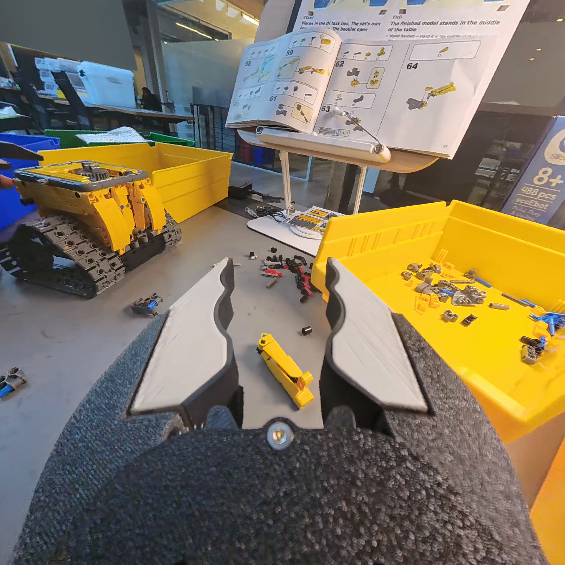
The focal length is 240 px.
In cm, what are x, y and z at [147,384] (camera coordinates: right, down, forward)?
(-3.7, 2.8, 6.6)

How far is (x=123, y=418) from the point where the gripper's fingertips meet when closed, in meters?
0.11

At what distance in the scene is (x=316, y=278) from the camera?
0.897 ft

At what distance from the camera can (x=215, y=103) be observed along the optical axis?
15.124ft

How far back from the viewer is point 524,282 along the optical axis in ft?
1.10

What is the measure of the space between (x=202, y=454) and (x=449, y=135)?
38.0 cm

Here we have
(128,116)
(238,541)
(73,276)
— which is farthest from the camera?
(128,116)

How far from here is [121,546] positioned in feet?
0.12

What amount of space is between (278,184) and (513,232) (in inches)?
144.79

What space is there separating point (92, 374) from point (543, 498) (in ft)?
1.08

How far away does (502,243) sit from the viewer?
0.34m

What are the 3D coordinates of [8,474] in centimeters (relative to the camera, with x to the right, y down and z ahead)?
(-15.9, 11.2, 13.8)

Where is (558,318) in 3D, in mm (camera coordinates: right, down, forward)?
(349, 46, 300)

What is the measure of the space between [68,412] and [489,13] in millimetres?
556

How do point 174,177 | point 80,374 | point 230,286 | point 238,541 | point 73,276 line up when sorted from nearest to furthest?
point 238,541, point 230,286, point 80,374, point 73,276, point 174,177

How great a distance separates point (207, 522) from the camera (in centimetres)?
4.0

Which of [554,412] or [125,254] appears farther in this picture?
[125,254]

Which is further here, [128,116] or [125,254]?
[128,116]

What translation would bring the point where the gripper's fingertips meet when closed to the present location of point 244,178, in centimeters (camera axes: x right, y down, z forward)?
(-62.9, -170.1, 375.7)

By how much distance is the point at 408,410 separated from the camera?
61mm

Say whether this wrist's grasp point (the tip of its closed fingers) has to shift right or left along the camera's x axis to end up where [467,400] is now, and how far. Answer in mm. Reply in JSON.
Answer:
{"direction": "right", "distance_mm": 49}

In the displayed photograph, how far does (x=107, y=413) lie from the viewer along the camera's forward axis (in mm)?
59

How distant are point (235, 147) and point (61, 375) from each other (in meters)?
5.63

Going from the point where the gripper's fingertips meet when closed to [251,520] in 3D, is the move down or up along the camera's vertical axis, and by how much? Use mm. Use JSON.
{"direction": "down", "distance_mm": 55}

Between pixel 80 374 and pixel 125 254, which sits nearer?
pixel 80 374

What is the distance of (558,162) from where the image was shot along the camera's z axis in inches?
12.41

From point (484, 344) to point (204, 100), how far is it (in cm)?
603.3
